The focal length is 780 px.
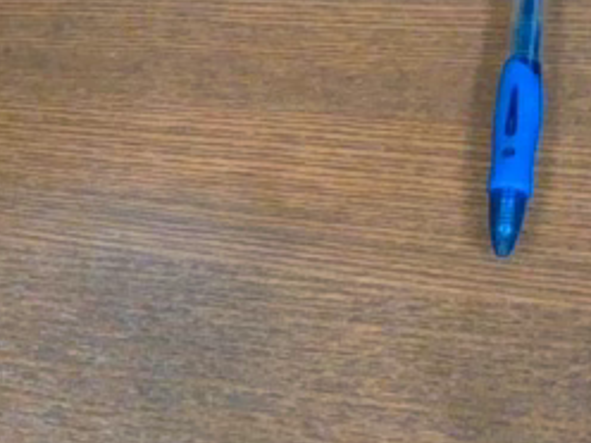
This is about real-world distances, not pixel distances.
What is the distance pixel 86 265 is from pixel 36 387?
0.036 meters

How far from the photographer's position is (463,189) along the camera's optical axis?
0.212 meters

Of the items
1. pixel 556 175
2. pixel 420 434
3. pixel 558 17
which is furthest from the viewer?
pixel 558 17

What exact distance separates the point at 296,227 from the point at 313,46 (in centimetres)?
6.2

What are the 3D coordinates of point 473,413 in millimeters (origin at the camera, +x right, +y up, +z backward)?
(41, -45, -186)

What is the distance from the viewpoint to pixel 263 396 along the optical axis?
0.634 ft

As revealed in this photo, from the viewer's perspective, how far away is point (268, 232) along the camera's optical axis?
0.700 ft

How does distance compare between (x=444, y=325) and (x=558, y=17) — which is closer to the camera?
(x=444, y=325)

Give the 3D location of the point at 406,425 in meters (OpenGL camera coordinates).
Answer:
(0.026, -0.048, -0.186)

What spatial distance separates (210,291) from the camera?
20.7 centimetres

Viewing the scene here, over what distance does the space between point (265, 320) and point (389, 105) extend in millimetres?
73

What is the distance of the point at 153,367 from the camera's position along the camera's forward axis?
0.200 metres

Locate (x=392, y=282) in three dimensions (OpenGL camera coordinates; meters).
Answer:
(0.024, -0.016, -0.203)

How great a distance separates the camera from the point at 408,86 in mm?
229

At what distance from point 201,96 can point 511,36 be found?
9.2 centimetres

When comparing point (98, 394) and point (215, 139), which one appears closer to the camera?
point (98, 394)

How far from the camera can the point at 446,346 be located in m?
0.194

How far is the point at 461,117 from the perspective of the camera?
0.222 metres

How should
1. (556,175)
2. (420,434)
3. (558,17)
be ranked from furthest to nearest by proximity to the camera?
(558,17)
(556,175)
(420,434)

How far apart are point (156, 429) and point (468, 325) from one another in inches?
3.21

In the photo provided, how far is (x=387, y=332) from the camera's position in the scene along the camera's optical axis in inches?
7.76

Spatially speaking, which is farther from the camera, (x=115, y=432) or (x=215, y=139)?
(x=215, y=139)
